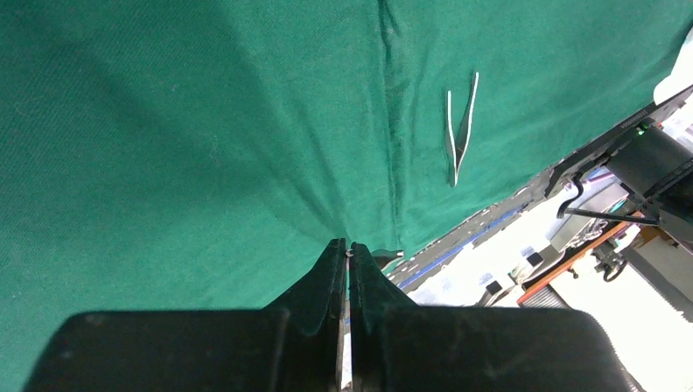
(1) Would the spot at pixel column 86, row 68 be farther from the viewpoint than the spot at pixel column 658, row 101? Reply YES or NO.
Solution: NO
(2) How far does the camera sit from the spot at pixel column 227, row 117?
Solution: about 0.118 m
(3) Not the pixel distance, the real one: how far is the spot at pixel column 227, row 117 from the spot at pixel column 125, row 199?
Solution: about 0.042 m
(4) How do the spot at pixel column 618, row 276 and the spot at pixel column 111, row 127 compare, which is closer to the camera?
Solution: the spot at pixel column 111, row 127
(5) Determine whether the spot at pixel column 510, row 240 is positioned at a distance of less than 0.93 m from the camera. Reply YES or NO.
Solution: YES
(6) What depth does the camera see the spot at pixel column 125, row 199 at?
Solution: about 0.121 m
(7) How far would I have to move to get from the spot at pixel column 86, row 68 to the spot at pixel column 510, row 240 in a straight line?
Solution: about 0.576 m
